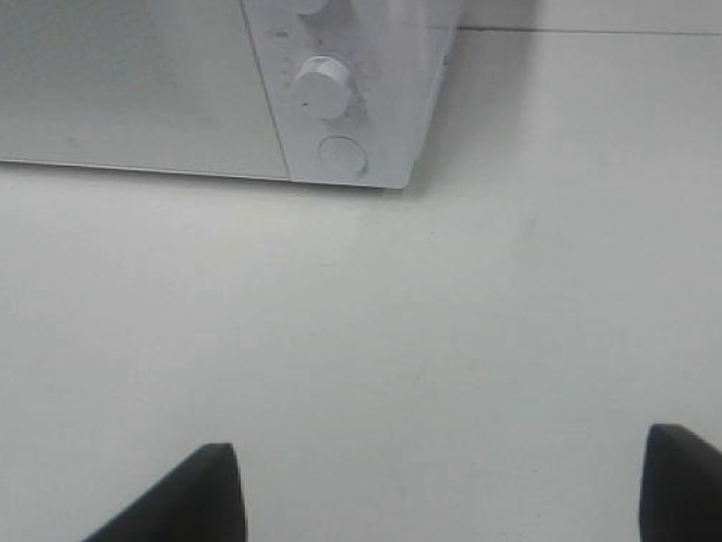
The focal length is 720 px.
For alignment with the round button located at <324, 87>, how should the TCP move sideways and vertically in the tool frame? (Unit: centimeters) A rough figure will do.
left 6 and up 3
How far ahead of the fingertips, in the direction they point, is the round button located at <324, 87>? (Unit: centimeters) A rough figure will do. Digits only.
38
